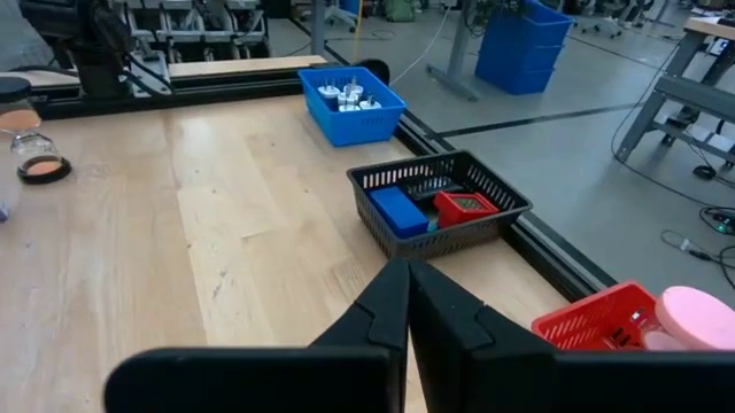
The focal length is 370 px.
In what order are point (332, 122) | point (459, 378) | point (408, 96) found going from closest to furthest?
point (459, 378) → point (332, 122) → point (408, 96)

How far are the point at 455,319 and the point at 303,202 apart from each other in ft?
1.185

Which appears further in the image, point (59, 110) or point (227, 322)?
point (59, 110)

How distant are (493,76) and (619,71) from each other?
1.666 meters

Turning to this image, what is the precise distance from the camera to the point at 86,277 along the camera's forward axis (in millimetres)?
312

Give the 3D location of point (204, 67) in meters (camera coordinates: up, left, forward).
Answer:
(0.247, 0.283, 0.644)

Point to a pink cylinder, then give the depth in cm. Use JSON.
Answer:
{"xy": [695, 316], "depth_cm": 21.2}

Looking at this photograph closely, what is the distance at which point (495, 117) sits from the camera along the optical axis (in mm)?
2678

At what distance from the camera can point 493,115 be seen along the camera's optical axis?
8.837 ft

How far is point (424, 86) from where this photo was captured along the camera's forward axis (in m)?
3.006

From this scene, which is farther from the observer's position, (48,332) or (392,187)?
(392,187)

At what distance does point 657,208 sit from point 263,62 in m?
2.183

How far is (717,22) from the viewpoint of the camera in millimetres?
1749

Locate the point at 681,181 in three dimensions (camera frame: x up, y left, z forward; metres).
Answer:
(0.167, -1.888, 2.228)

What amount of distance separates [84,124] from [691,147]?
11.139 feet

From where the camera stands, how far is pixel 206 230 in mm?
369

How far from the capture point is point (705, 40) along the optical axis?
1.875m

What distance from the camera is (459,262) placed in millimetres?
371
